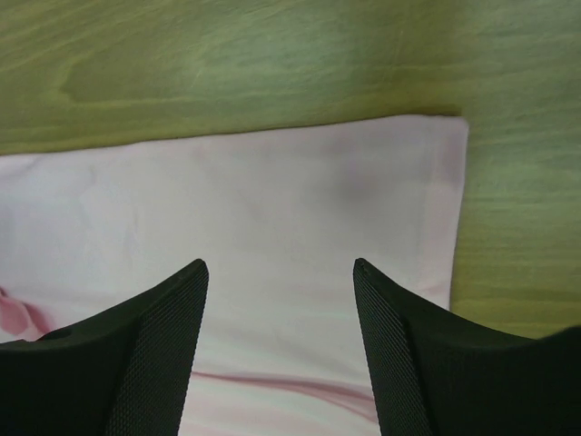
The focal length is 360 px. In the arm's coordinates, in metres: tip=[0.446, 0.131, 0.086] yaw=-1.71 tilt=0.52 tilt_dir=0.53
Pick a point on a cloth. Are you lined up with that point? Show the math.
Cloth: at (273, 191)
Where the gripper would land: (321, 204)
Gap right in the image ≈ -0.029 m
Gap up in the image ≈ 0.005 m
Image right, in the arm's axes = (cos(yaw), sin(yaw)) = (cos(-1.71), sin(-1.71)) = (-0.139, -0.990)
Image up, in the arm's axes = (-sin(yaw), cos(yaw)) = (0.990, -0.139)
Move = gap right * image right + gap up * image up = -0.029 * (-0.139, -0.990) + 0.005 * (0.990, -0.139) = (0.009, 0.028) m
Target = tip + move = (0.446, 0.131) + (0.009, 0.028) = (0.455, 0.159) m
Distance to move = sqrt(0.009^2 + 0.028^2) = 0.029 m
Lined up (within 0.02 m)? 0.029 >= 0.02, so no
